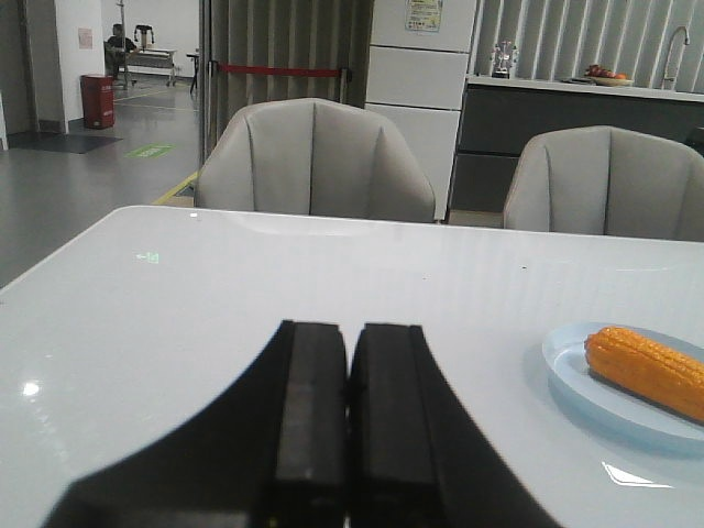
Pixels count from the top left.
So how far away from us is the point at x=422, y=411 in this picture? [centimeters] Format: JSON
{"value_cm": 8.6}
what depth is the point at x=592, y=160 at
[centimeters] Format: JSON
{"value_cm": 109.3}
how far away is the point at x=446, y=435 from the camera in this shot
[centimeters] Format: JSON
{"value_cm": 8.2}
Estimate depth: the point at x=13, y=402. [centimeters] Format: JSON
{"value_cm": 41.0}
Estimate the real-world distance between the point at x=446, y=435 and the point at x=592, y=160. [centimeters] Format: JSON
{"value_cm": 113.0}
